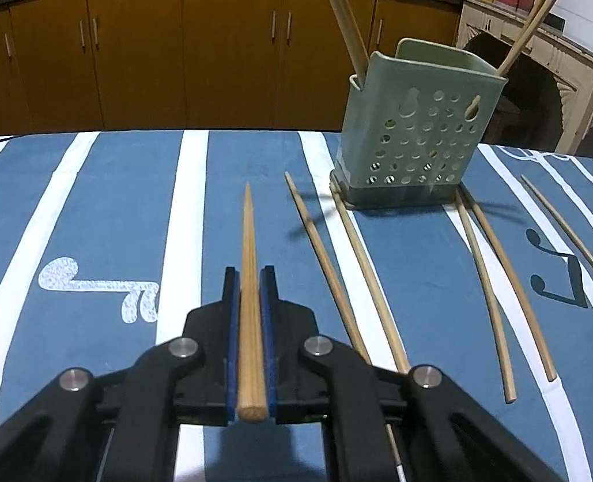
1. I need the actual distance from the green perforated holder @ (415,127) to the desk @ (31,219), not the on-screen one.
13.5 inches.
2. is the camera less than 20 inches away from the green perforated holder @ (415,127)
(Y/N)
Y.
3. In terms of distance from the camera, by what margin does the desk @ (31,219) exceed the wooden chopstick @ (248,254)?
4.2 inches.
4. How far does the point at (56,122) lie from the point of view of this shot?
50.3 inches.
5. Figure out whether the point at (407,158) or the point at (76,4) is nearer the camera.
The point at (407,158).
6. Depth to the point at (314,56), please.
51.3 inches.
